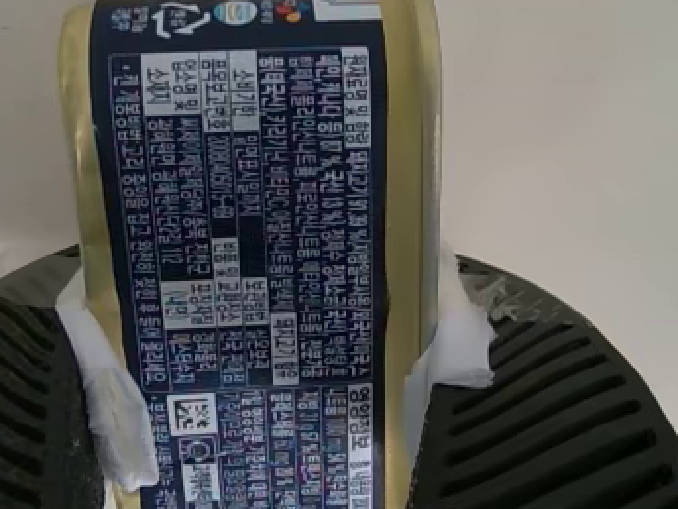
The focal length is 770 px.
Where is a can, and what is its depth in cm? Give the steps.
Location: (256, 134)
Edges: (87, 286), (438, 254)
Size in pixels = sqrt((438 - 87)^2 + (286 - 254)^2) = 352 px
Real size ≈ 4.7 cm
Distance from the camera = focal length * real size / size in pixels = 770 * 4.7 / 352 = 10.3 cm
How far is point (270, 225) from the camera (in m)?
0.101
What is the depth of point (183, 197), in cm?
9.9
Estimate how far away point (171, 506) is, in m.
0.112
